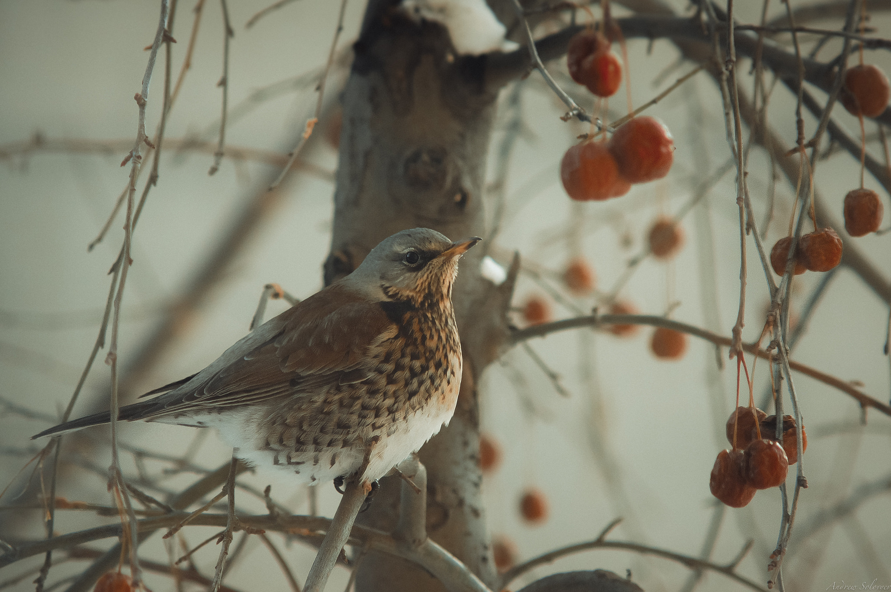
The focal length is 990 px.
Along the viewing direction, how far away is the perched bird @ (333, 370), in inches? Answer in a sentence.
In camera coordinates, the perched bird @ (333, 370) has a depth of 18.9 inches.
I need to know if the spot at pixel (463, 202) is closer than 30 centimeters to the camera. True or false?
false
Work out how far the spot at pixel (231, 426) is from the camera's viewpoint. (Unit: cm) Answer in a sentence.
The spot at pixel (231, 426) appears at a camera distance of 48.9 centimeters.
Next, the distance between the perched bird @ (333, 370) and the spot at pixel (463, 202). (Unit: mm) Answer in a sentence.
Measured in 3D, the distance from the perched bird @ (333, 370) to the spot at pixel (463, 202) is 129 millimeters.
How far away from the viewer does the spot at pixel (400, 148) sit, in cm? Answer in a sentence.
The estimated depth of the spot at pixel (400, 148) from the camera is 54.2 centimeters.
